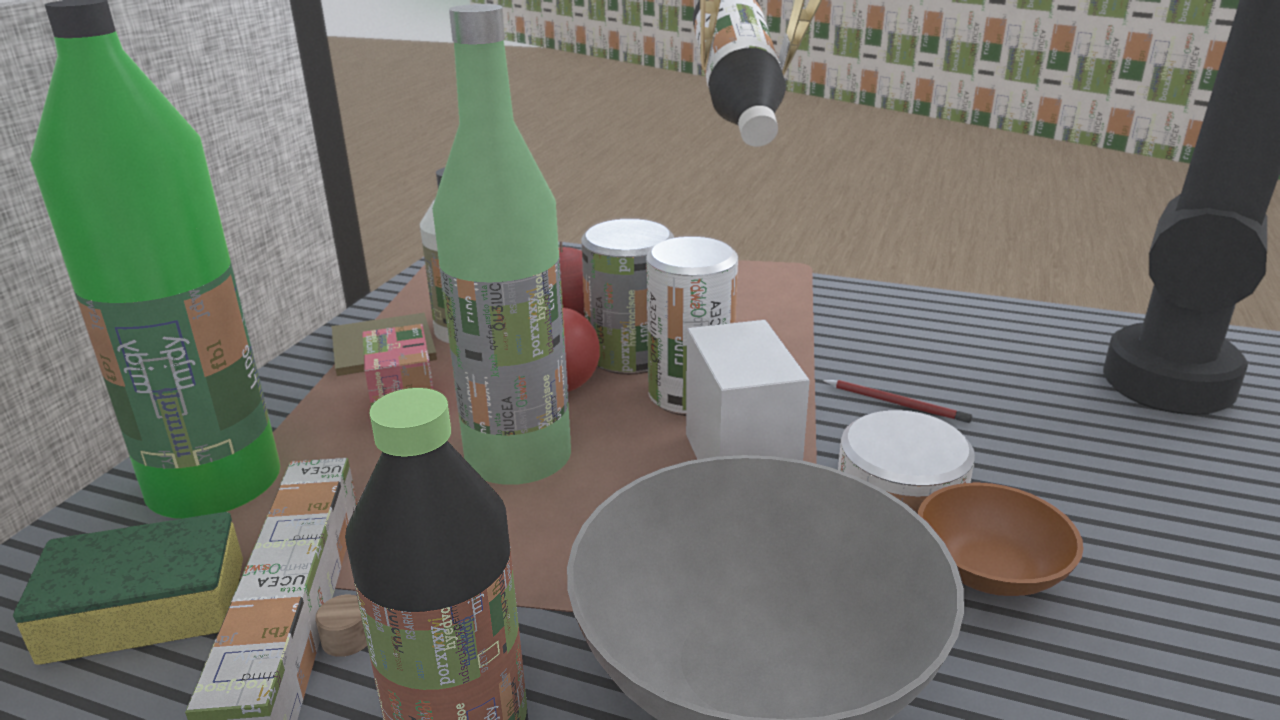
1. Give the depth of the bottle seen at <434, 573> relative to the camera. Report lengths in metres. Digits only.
0.367
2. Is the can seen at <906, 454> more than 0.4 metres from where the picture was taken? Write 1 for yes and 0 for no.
1
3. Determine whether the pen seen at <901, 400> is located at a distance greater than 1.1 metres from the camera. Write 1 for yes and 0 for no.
0
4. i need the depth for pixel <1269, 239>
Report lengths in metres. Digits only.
2.598
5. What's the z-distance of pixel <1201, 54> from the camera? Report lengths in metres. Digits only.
3.075
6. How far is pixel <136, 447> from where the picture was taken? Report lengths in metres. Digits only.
0.588
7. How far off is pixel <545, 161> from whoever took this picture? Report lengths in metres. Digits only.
3.360
